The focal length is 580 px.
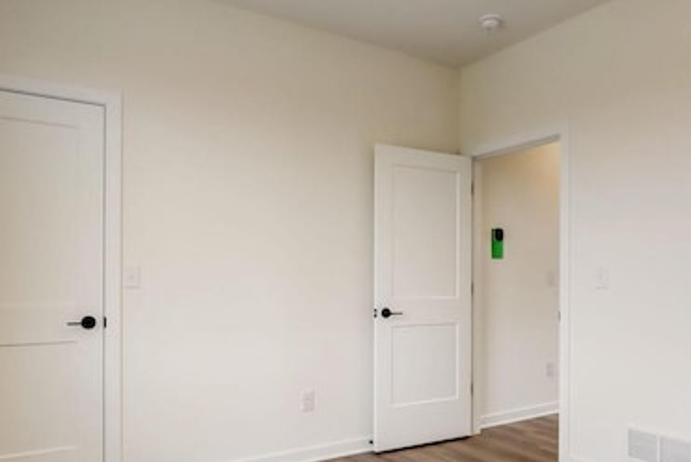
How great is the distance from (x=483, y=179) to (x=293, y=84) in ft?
5.30

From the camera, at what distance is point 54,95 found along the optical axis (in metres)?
3.01

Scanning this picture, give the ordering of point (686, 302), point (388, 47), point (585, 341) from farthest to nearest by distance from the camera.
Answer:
point (388, 47)
point (585, 341)
point (686, 302)

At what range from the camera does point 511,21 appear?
358cm

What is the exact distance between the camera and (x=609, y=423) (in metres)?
3.09

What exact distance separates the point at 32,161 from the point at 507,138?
2.80m

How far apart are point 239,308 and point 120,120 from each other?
119 cm

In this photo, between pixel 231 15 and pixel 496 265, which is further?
pixel 496 265

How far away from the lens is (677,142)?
288 cm

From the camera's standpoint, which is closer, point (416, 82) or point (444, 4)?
point (444, 4)

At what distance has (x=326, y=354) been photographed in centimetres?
367

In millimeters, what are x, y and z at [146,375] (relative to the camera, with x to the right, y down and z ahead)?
(-1057, 780, 3115)

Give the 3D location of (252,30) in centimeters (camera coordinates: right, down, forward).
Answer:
(-54, -118, 359)

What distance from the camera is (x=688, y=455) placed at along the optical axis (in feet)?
8.80

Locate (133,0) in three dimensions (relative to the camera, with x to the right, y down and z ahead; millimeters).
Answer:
(-1112, -1207, 3258)

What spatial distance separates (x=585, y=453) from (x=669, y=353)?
2.70ft

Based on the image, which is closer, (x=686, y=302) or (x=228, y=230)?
(x=686, y=302)

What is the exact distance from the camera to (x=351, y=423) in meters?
3.71

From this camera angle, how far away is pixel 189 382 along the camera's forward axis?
322cm

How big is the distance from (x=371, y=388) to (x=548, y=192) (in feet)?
7.40

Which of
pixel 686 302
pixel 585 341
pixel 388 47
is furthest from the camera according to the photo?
pixel 388 47

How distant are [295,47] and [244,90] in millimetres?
460

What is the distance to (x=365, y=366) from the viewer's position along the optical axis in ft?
12.5
